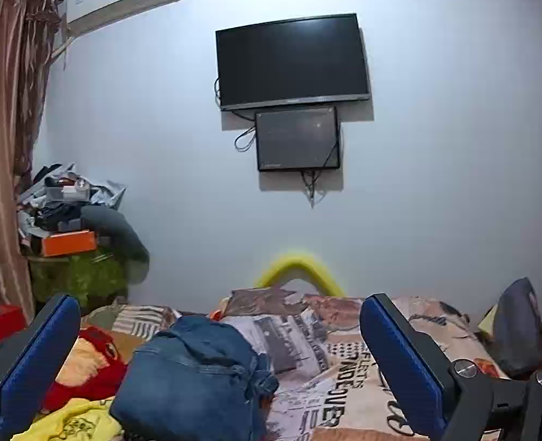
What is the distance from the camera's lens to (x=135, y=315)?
1148 mm

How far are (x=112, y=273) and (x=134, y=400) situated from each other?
143.8cm

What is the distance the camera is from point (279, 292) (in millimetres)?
935

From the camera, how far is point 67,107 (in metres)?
1.799

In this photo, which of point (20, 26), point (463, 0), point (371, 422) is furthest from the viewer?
point (20, 26)

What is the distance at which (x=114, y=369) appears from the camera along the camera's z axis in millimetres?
673

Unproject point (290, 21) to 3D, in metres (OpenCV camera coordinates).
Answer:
(0.128, -0.965, 1.422)

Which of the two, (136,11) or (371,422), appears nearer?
(371,422)

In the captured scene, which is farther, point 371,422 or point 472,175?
point 472,175

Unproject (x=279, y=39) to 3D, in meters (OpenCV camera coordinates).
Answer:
(0.070, -0.871, 1.444)

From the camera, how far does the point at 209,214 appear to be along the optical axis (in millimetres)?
1714

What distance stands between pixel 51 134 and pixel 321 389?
7.311ft

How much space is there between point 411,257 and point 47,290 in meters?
1.878

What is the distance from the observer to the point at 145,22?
1.617 m

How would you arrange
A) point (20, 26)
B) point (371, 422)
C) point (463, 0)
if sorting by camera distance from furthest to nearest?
point (20, 26) → point (463, 0) → point (371, 422)

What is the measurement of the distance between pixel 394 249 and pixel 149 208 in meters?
1.331

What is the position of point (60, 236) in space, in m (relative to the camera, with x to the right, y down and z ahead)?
(-0.990, 0.087, 1.346)

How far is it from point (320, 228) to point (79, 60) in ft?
6.095

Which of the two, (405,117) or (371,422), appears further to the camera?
(405,117)

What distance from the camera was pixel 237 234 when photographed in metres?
1.701

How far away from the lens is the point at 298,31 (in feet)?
4.668

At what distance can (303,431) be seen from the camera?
1.608ft

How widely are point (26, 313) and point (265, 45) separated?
6.174 feet
